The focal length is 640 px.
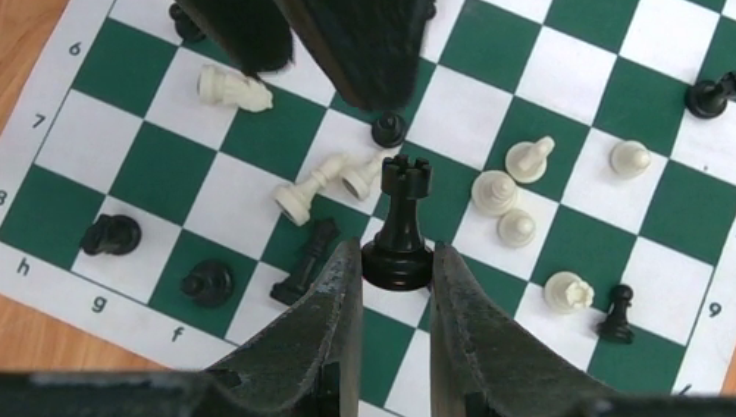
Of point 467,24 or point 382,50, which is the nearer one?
point 382,50

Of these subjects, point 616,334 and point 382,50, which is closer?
point 382,50

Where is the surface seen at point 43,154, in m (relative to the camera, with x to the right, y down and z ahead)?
(-0.144, -0.024, 0.289)

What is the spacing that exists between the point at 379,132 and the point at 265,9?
0.443ft

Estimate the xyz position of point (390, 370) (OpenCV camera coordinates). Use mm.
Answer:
(10, 69, 273)

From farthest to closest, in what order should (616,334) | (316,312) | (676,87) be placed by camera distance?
(676,87) → (616,334) → (316,312)

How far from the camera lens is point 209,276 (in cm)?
27.0

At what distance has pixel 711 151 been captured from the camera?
0.273 meters

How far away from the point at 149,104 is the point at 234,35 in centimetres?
16.4

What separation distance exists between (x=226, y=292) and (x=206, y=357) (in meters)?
0.030

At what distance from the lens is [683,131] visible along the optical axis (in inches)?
10.80

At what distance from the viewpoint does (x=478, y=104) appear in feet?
0.920

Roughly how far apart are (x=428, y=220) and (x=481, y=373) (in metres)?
0.202

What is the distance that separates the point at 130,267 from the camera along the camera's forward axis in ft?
0.929

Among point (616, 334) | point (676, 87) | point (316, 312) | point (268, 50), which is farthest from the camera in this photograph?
point (676, 87)

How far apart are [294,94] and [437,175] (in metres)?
0.073

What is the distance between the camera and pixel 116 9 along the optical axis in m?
0.293

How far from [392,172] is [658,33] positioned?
0.672 ft

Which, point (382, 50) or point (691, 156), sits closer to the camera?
point (382, 50)

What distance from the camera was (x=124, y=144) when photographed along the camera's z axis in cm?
28.8

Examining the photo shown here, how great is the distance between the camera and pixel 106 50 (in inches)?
11.49

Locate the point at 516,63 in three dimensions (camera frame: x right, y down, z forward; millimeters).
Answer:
(67, -65, 281)

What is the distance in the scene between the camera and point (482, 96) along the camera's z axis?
280 millimetres
